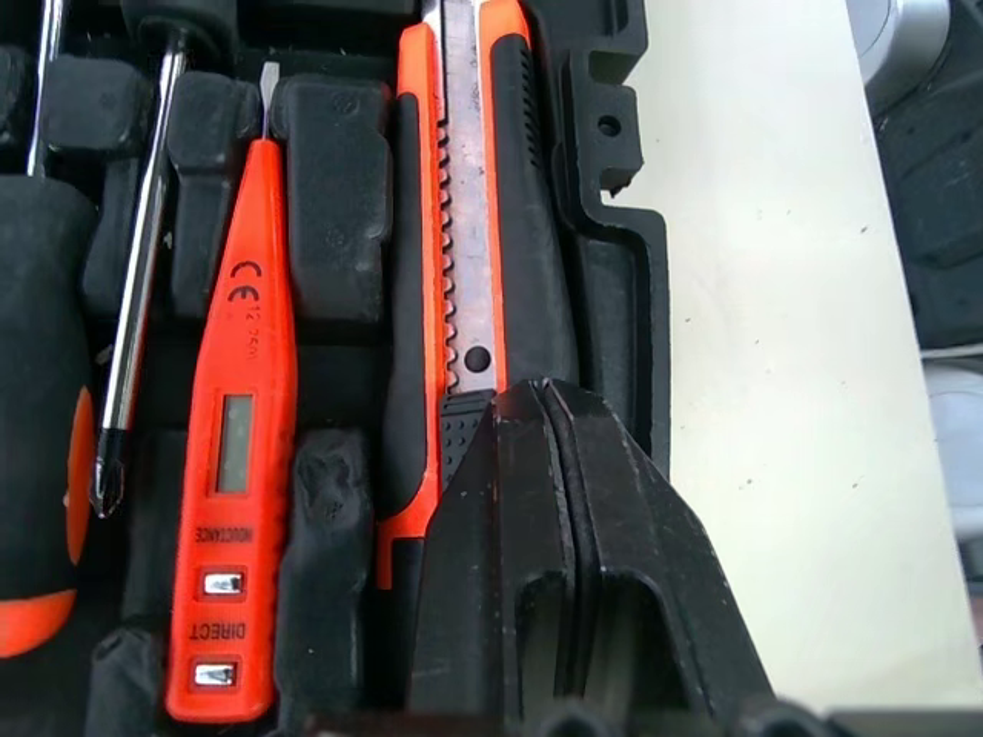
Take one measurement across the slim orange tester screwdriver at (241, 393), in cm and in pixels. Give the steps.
True size ~ 1.7 cm
Opposite edges: (193, 390), (295, 398)
Apparent size = sqrt((295 - 193)**2 + (398 - 390)**2) = 102 px
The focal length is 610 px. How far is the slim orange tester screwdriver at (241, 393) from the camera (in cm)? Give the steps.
Depth = focal length * true size / apparent size = 610 * 1.7 / 102 = 10.2 cm
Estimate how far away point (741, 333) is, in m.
0.151
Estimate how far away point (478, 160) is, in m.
0.124
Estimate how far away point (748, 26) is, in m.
0.171
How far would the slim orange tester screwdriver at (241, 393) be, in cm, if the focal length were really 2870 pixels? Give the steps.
Depth = focal length * true size / apparent size = 2870 * 1.7 / 102 = 47.8 cm
